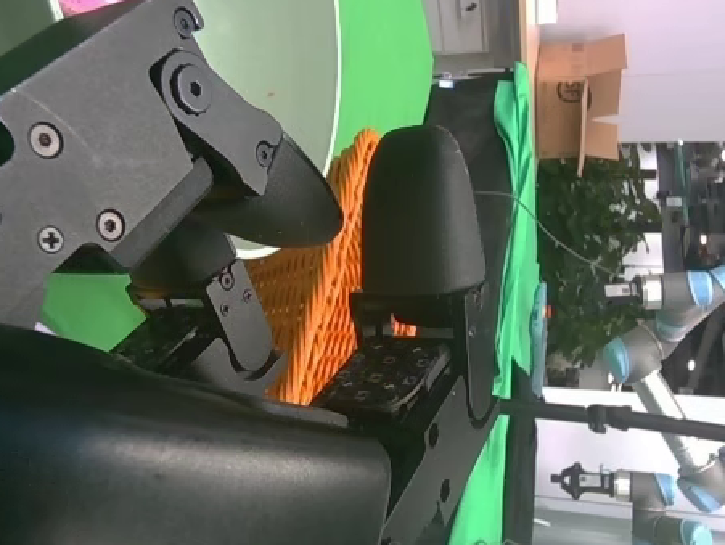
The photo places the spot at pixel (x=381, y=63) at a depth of 707 millimetres.
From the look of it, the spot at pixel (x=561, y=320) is 4497 millimetres from the camera.
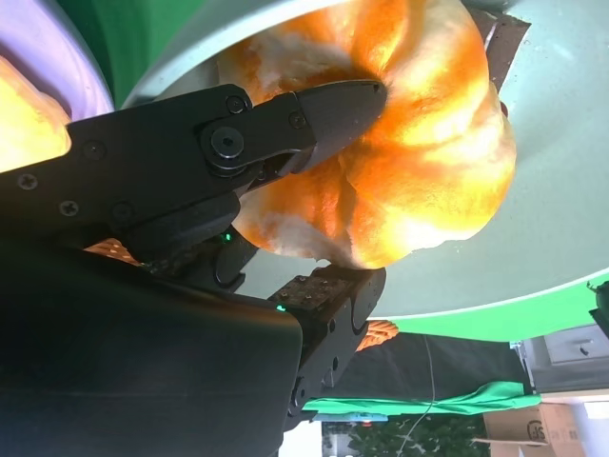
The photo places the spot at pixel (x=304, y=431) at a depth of 1835 millimetres.
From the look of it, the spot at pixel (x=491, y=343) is 1074 millimetres from the camera.
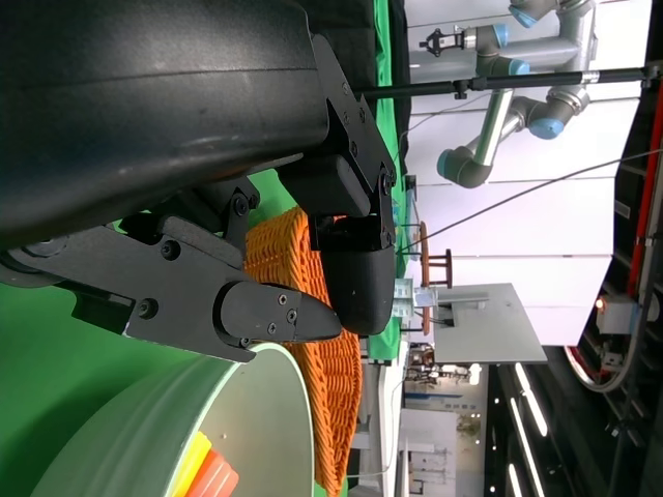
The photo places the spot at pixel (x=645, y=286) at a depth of 4045 millimetres.
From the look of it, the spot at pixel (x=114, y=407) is 182 millimetres from the camera.
